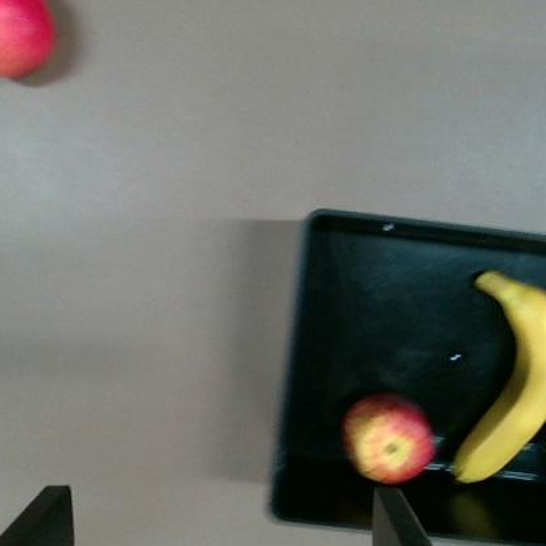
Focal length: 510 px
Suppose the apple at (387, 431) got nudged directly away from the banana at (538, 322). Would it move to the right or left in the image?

left

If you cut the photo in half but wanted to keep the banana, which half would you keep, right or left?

right

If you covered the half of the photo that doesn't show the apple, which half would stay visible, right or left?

right

